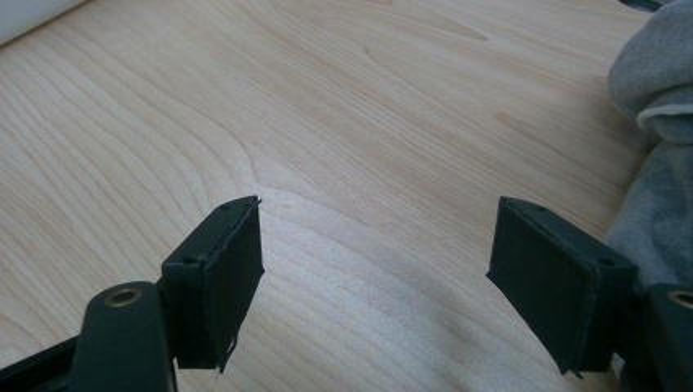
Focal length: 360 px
Prompt: what is distance between the point at x=116, y=17 and the cloth at x=652, y=97
a. 326 mm b. 172 mm
Response: a. 326 mm

Prompt: What's the as-the-crow-flies distance from the point at x=154, y=169 to the point at x=548, y=255?
a. 374 mm b. 772 mm c. 181 mm
Response: c. 181 mm

Prompt: please estimate depth for the point at x=116, y=17
a. 261 mm b. 494 mm
Response: a. 261 mm

Prompt: Let me know how far beyond the point at x=154, y=169 the point at x=366, y=62 sits along the viewing direction.
a. 31 mm b. 49 mm
Response: a. 31 mm

